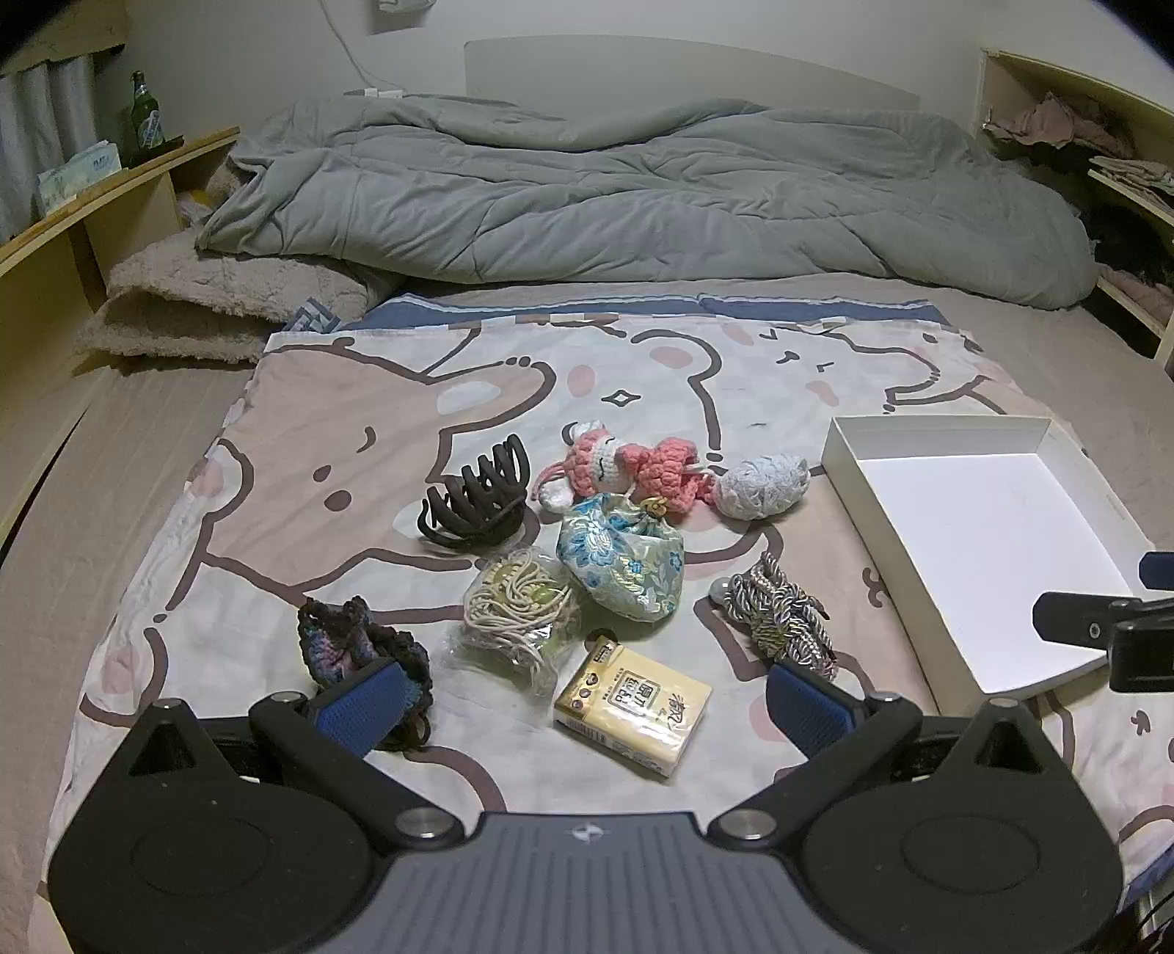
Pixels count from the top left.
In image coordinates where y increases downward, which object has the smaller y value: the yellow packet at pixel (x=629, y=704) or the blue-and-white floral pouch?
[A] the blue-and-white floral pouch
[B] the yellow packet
A
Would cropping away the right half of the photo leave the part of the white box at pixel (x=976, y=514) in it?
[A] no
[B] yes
A
